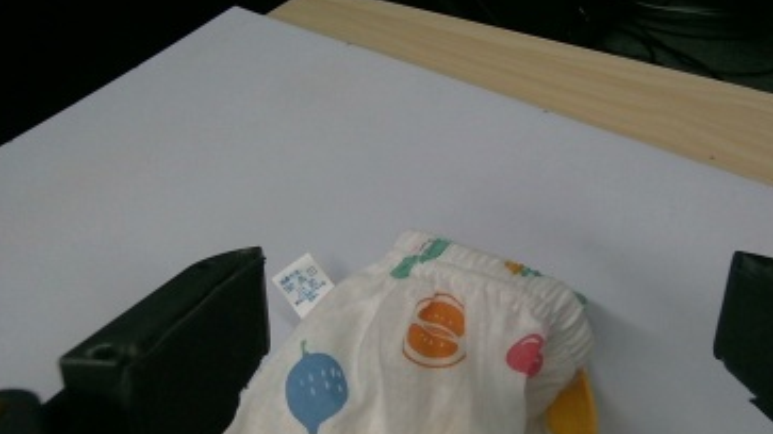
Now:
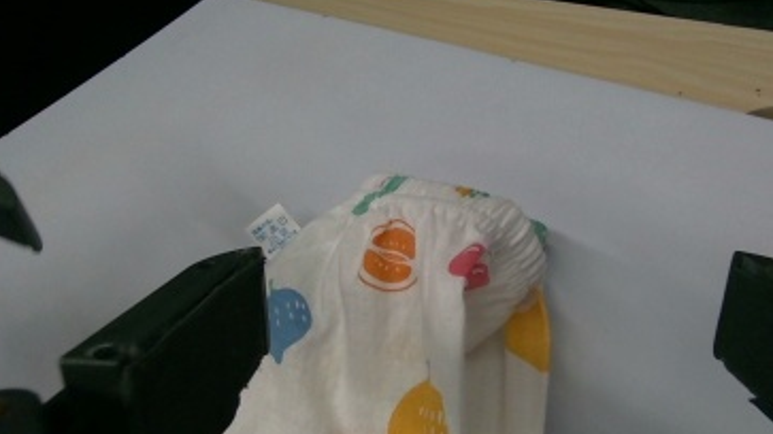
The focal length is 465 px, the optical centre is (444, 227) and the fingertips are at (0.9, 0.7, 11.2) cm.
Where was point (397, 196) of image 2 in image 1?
[441, 265]
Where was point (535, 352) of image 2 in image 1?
out of view
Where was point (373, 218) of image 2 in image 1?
[417, 286]
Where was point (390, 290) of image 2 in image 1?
[434, 366]
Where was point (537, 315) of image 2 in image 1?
[582, 399]
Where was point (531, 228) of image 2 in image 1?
[582, 312]
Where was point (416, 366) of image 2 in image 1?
out of view
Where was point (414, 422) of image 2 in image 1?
out of view
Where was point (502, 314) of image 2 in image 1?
[549, 398]
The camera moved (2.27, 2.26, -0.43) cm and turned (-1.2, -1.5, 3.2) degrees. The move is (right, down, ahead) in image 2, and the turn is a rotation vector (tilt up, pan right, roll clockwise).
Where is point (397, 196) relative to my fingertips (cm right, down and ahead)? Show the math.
Same point in image 1: (441, 265)
Lens distortion: small
Corrected for the turn = (441, 265) rotated by (1.2, 1.5, -3.2) degrees = (455, 255)
Disparity in y = 255 − 196 = 59 px
Pixels from centre = 255 − 227 = 28 px
Depth = (focal length × move down − pixels from centre × move ahead) ÷ disparity = (465 × 2.26 − 28 × (-0.43)) ÷ 59 = (1050.9 − (-12.04)) ÷ 59 = 1062.94 ÷ 59 = 18.0 cm
Right of the camera = (x − centre x) × depth ÷ focal length = (397 − 444) × 18.0 ÷ 465 = -1.8 cm
Down from the camera = (y − centre y) × depth ÷ focal length = (196 − 227) × 18.0 ÷ 465 = -1.2 cm
From the fingertips = (right, down, depth) − fingertips = (-1.8, -1.2, 18.0) − (0.9, 0.7, 11.2) = (-2.7, -1.9, 6.8) cm
Between the fingers? no
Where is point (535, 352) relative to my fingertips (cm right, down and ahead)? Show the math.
Same point in image 1: out of view, so can't triangulate
Depth by eye ≈ 16.1 cm
Right of the camera = (x − centre x) × depth ÷ focal length = (535 − 444) × 16.1 ÷ 465 = 3.2 cm
Down from the camera = (y − centre y) × depth ÷ focal length = (352 − 227) × 16.1 ÷ 465 = 4.3 cm
From the fingertips = (right, down, depth) − fingertips = (3.2, 4.3, 16.1) − (0.9, 0.7, 11.2) = (2.3, 3.6, 4.9) cm
Between the fingers? no
